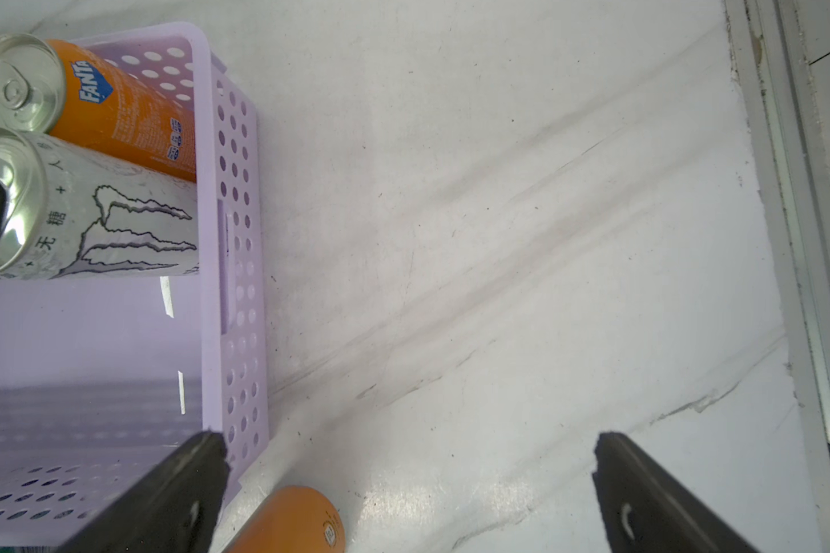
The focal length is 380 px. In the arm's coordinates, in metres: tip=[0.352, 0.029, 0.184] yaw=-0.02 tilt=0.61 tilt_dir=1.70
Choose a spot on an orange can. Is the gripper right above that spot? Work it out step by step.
Orange can: at (289, 542)
Going straight down, the gripper lands at: (437, 350)
Offset right in the picture ≈ -0.077 m
Offset up in the picture ≈ -0.089 m
Picture right, in the arm's axes = (cos(yaw), sin(yaw)) = (cos(-0.02), sin(-0.02)) = (1.000, -0.020)
Picture up, in the arm's axes = (-sin(yaw), cos(yaw)) = (0.020, 1.000)
Move = offset right · picture right + offset up · picture up = -0.077 · (1.000, -0.020) + (-0.089) · (0.020, 1.000) = (-0.079, -0.087) m
Goal = tip + move = (0.352, 0.029) + (-0.079, -0.087) = (0.273, -0.058) m
Distance to move = √((-0.079)² + (-0.087)²) = 0.118 m
Lined up (within 0.02 m)? 0.118 ≥ 0.02, so no
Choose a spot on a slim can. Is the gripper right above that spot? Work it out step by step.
Slim can: at (34, 207)
Going straight down, the gripper lands at: (437, 350)
Offset right in the picture ≈ -0.145 m
Offset up in the picture ≈ 0.064 m
Picture right, in the arm's axes = (cos(yaw), sin(yaw)) = (cos(-0.02), sin(-0.02)) = (1.000, -0.020)
Picture up, in the arm's axes = (-sin(yaw), cos(yaw)) = (0.020, 1.000)
Move = offset right · picture right + offset up · picture up = -0.145 · (1.000, -0.020) + 0.064 · (0.020, 1.000) = (-0.144, 0.067) m
Goal = tip + move = (0.352, 0.029) + (-0.144, 0.067) = (0.208, 0.096) m
Distance to move = √((-0.144)² + 0.067²) = 0.159 m
Lined up (within 0.02 m)? 0.159 ≥ 0.02, so no
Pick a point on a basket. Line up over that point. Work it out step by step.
Basket: at (45, 385)
Going straight down, the gripper lands at: (437, 350)
Offset right in the picture ≈ -0.299 m
Offset up in the picture ≈ -0.033 m
Picture right, in the arm's axes = (cos(yaw), sin(yaw)) = (cos(-0.02), sin(-0.02)) = (1.000, -0.020)
Picture up, in the arm's axes = (-sin(yaw), cos(yaw)) = (0.020, 1.000)
Move = offset right · picture right + offset up · picture up = -0.299 · (1.000, -0.020) + (-0.033) · (0.020, 1.000) = (-0.300, -0.027) m
Goal = tip + move = (0.352, 0.029) + (-0.300, -0.027) = (0.052, 0.002) m
Distance to move = √((-0.300)² + (-0.027)²) = 0.301 m
Lined up already (within 0.02 m)? 0.301 ≥ 0.02, so no
